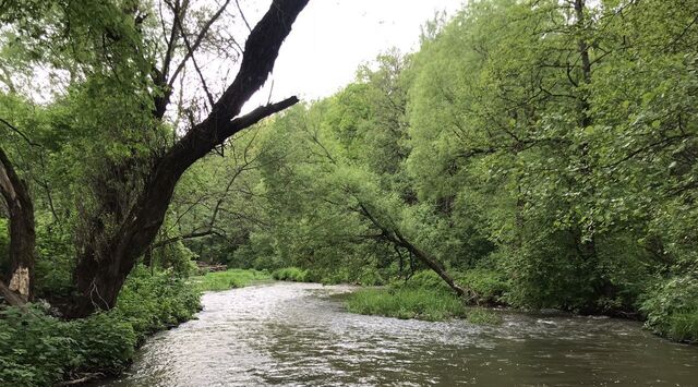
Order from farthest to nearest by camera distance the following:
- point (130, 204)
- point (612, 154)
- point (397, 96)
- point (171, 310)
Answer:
point (397, 96), point (171, 310), point (130, 204), point (612, 154)

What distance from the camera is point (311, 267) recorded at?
68.1ft

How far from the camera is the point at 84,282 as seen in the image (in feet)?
30.3

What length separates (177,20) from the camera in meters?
6.98

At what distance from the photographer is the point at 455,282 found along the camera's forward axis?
20.7 m

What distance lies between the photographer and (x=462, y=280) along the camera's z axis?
21.9 metres

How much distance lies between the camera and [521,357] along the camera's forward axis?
9.99m

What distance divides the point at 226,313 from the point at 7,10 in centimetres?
1412

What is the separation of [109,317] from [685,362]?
10.8m

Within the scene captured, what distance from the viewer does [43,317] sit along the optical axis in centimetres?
711

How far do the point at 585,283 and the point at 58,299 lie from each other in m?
15.4

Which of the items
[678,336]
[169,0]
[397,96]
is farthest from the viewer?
[397,96]

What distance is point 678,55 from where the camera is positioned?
7.70 meters

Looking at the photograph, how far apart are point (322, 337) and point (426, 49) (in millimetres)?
22809

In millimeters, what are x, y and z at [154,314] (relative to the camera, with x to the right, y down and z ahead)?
(-5451, 3390, 13555)

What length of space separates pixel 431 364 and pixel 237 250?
39.8 m

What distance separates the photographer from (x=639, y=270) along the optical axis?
15.5 m

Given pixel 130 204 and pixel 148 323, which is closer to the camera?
pixel 130 204

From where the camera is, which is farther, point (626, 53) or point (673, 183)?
point (626, 53)

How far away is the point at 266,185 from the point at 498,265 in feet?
32.8

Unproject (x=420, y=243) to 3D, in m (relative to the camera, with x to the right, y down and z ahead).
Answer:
(3.33, 2.34, 22.56)

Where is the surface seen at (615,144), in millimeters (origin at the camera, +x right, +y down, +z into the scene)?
(3533, -650, 6414)
